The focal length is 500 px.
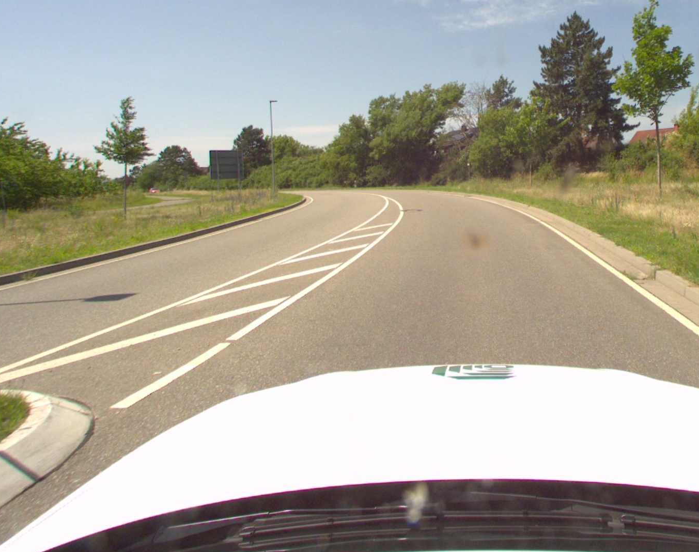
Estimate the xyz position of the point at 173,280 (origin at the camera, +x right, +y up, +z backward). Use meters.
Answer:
(-2.63, 0.00, -8.92)

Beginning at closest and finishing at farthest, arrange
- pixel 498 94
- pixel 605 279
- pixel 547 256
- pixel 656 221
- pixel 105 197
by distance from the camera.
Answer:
1. pixel 605 279
2. pixel 547 256
3. pixel 656 221
4. pixel 105 197
5. pixel 498 94

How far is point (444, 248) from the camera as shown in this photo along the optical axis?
32.3 feet

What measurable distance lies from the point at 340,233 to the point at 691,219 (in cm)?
852

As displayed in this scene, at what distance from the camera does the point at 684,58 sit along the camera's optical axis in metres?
15.1

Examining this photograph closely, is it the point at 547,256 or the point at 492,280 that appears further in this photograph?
the point at 547,256

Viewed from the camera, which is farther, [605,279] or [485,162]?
[485,162]

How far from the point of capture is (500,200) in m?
22.9

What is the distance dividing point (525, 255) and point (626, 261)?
173 cm

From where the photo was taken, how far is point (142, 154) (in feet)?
84.6

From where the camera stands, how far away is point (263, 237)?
1430cm

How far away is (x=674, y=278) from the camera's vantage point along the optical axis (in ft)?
19.3

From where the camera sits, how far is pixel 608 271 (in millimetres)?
6877

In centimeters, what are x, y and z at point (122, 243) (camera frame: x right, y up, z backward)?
(-542, 92, -1423)

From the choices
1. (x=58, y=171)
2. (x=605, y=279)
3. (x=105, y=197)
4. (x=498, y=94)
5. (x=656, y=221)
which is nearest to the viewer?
(x=605, y=279)

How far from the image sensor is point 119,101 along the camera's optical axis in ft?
81.6

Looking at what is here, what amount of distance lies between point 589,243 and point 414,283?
4.58 metres

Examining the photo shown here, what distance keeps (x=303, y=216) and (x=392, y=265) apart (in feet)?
40.8

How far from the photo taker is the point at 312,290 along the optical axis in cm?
703

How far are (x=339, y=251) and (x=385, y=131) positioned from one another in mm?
46746

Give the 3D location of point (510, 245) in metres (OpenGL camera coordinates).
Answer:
(3.27, 0.55, -9.79)

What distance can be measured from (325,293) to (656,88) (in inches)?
576
